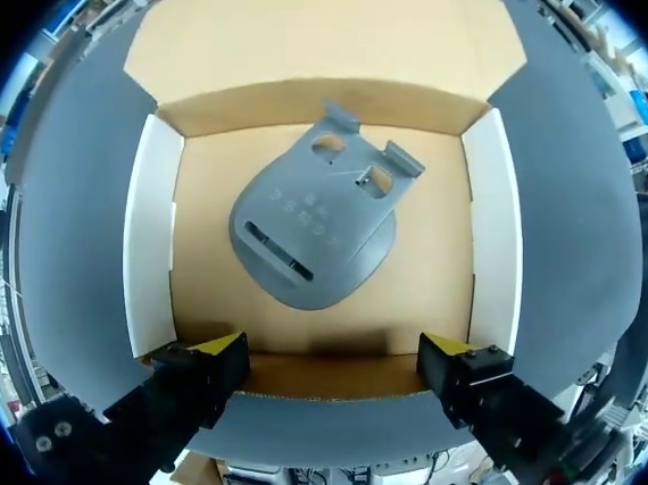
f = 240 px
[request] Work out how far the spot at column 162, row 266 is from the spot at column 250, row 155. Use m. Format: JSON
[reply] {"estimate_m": 0.093}
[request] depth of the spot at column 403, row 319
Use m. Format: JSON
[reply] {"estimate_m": 0.127}
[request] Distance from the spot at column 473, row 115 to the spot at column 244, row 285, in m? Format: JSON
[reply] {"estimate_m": 0.174}
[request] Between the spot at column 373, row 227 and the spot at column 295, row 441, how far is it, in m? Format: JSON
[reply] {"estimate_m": 0.155}
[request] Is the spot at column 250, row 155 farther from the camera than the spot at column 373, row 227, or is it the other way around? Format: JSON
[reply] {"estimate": "spot at column 250, row 155"}
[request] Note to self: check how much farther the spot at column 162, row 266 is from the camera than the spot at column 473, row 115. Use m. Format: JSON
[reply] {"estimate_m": 0.021}
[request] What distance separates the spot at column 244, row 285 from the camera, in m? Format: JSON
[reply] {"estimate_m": 0.134}
